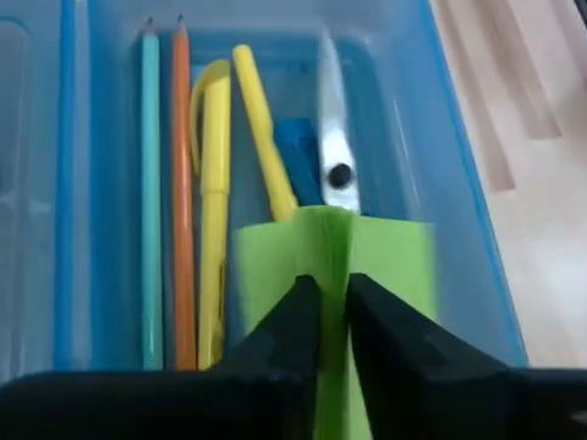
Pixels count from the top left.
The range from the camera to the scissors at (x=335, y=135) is 17.1 centimetres.
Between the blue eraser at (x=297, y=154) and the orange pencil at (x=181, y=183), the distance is 4.9 centimetres.
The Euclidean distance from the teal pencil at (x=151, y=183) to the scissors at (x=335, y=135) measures 7.9 centimetres.
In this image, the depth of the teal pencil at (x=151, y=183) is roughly 15.8 centimetres.
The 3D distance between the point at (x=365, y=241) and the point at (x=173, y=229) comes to 7.6 centimetres.
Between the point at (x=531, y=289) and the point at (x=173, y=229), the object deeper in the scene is the point at (x=531, y=289).
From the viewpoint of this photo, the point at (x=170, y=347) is 14.5 centimetres away.
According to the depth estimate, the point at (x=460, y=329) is 15.9 centimetres from the camera.
